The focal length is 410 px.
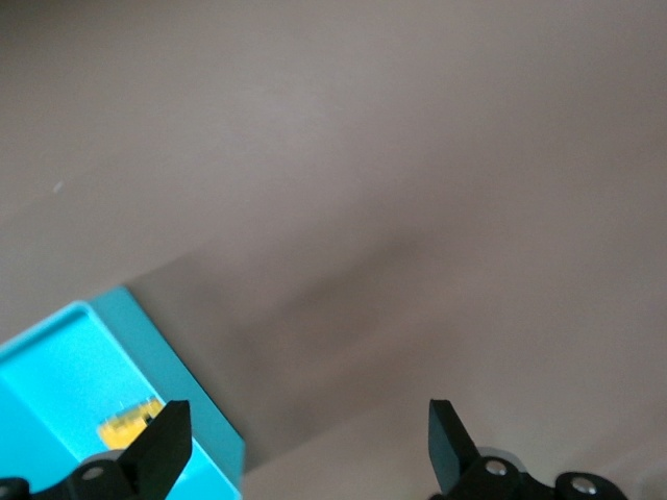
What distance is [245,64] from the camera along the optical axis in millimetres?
484

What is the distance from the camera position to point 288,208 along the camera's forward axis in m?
0.528

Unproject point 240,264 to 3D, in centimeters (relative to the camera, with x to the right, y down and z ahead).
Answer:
(-12.9, 1.3, 54.1)

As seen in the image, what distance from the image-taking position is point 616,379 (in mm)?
622

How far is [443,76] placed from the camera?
0.502 metres

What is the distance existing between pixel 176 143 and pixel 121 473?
18.27 inches

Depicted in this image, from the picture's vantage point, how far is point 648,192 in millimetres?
554

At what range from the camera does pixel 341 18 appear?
0.479m

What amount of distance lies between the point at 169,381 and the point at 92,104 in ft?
1.149

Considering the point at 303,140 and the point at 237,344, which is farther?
the point at 237,344

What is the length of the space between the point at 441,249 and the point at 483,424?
11.56 inches

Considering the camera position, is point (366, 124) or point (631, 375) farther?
point (631, 375)

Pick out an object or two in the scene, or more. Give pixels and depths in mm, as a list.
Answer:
- yellow beetle car [128,424]: 579 mm

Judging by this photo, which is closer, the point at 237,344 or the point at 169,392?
the point at 169,392

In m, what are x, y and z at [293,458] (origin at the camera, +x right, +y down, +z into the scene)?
(-0.067, 0.315, 0.618)

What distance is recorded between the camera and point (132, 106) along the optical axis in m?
0.487

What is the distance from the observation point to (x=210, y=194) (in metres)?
0.517

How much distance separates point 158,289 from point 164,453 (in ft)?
1.489
